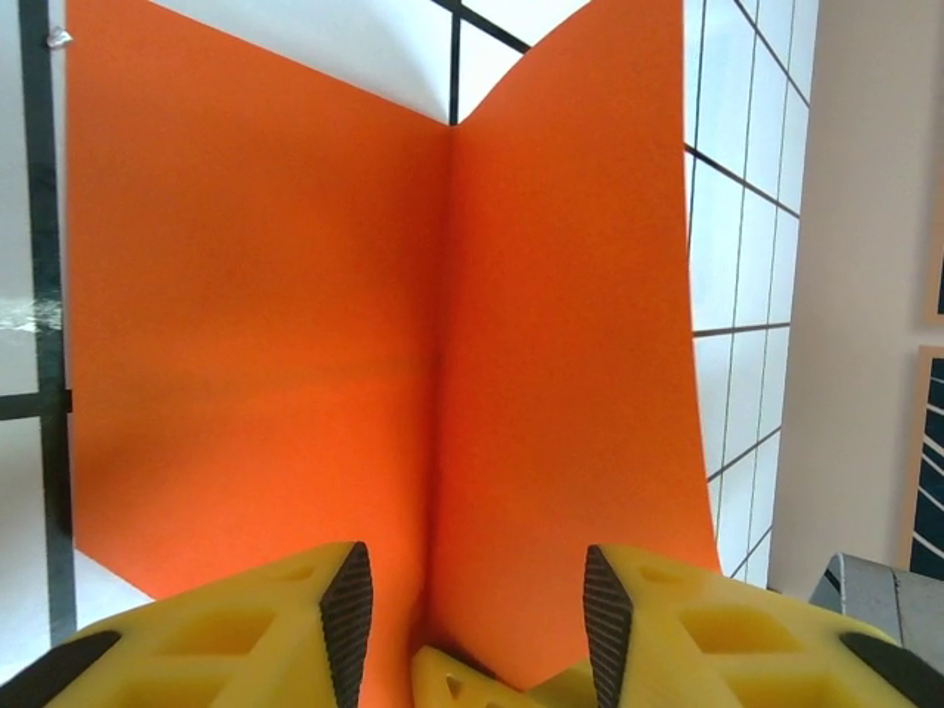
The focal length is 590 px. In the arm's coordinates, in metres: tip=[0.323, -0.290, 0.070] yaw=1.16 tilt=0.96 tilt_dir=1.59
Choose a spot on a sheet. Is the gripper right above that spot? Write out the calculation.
Sheet: pixel (267, 326)
Where the gripper would land: (265, 491)
Gap right in the image ~ 0.002 m
Gap up in the image ~ 0.037 m
Image right, in the arm's axes = (cos(yaw), sin(yaw)) = (cos(1.16), sin(1.16)) = (0.399, 0.917)
Image up, in the arm's axes = (-sin(yaw), cos(yaw)) = (-0.917, 0.399)
Move = gap right * image right + gap up * image up = 0.002 * (0.399, 0.917) + 0.037 * (-0.917, 0.399) = (-0.033, 0.017) m
Target = tip + move = (0.323, -0.290) + (-0.033, 0.017) = (0.290, -0.273) m
Distance to move = sqrt((-0.033)**2 + 0.017**2) = 0.037 m
Lined up (within 0.02 m)? 0.037 >= 0.02, so no
